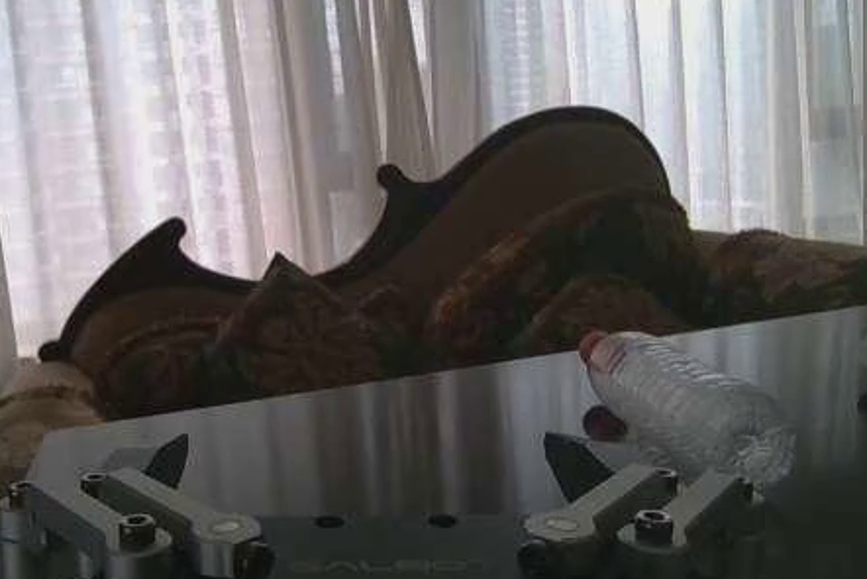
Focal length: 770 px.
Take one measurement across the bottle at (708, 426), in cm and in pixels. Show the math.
Physical size ≈ 14.8 cm
Edge pixels: (587, 367), (790, 466)
Size in the image = √((790 - 587)² + (466 - 367)²) = 226 px
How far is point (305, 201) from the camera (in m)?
2.488
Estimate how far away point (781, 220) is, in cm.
292.7
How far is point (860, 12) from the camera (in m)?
2.831
